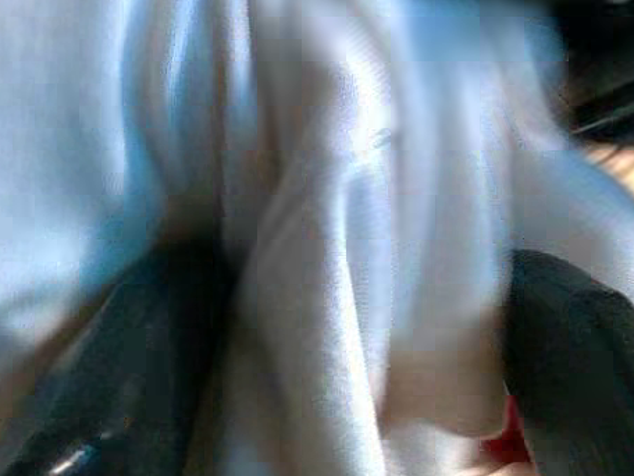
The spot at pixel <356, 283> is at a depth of 77 millimeters.
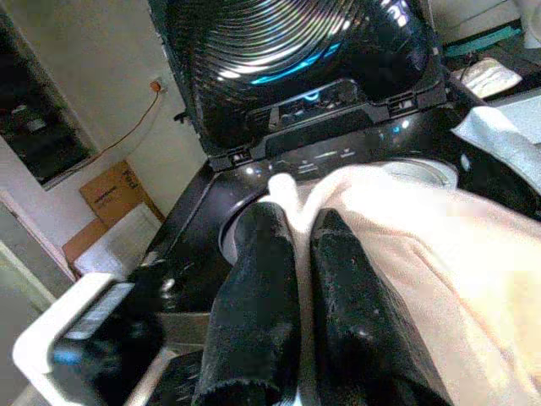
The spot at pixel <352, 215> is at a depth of 103 millimeters.
